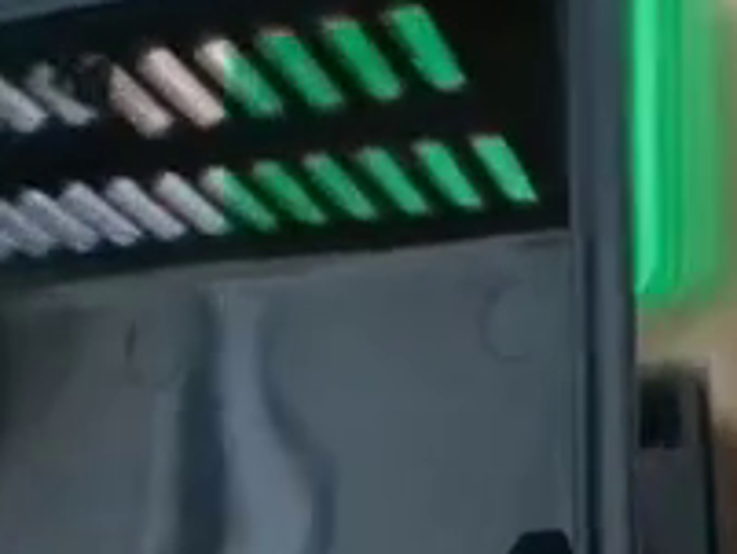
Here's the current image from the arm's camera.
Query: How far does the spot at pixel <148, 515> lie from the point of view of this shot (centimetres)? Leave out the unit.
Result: 16.1
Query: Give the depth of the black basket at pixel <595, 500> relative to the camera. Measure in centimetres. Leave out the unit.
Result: 8.9
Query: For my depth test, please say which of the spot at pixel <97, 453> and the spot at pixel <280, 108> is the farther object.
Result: spot at pixel <97, 453>
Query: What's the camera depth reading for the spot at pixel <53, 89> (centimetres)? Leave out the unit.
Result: 13.8
